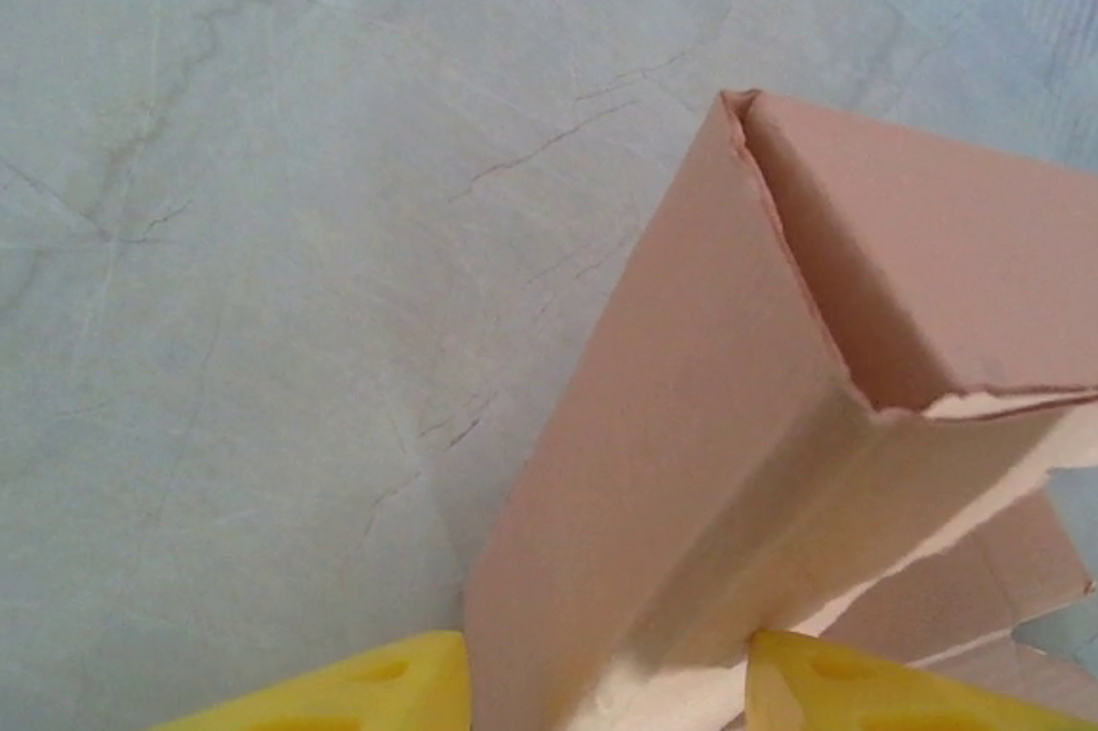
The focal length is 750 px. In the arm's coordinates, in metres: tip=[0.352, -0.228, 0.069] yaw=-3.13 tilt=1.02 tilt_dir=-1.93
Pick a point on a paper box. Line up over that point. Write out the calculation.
Paper box: pixel (867, 323)
Where the gripper would land: (606, 671)
Offset right in the image ≈ -0.006 m (as if seen from straight overhead; perspective puts the point's pixel right of the landing spot)
Offset up in the image ≈ 0.021 m
Image right, in the arm's axes = (cos(yaw), sin(yaw)) = (cos(-3.13), sin(-3.13)) = (-1.000, -0.012)
Image up, in the arm's axes = (-sin(yaw), cos(yaw)) = (0.012, -1.000)
Move = offset right × image right + offset up × image up = -0.006 × (-1.000, -0.012) + 0.021 × (0.012, -1.000) = (0.006, -0.021) m
Goal = tip + move = (0.352, -0.228) + (0.006, -0.021) = (0.358, -0.249) m
Length of the move = √(0.006² + (-0.021)²) = 0.022 m
Lined up before the move (within 0.02 m)? 0.022 ≥ 0.02, so no
